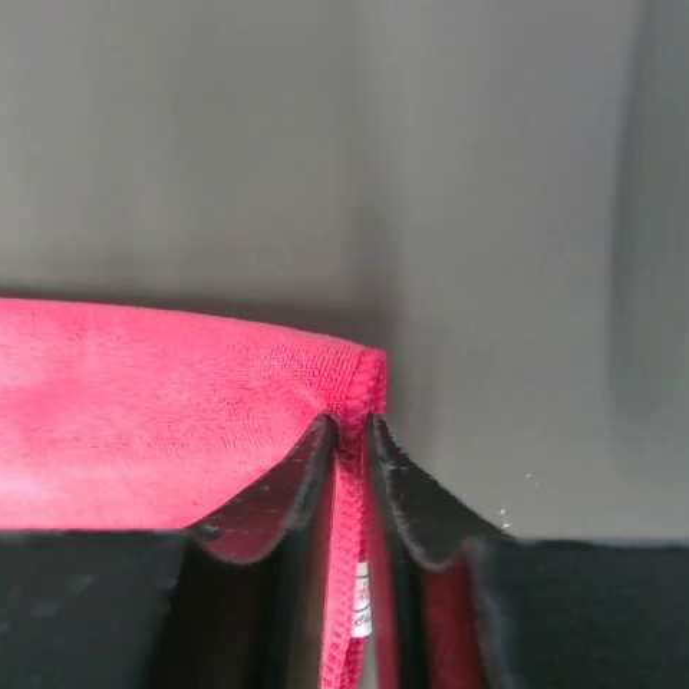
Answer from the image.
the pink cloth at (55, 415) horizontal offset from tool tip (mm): left by 89
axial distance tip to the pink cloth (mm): 12
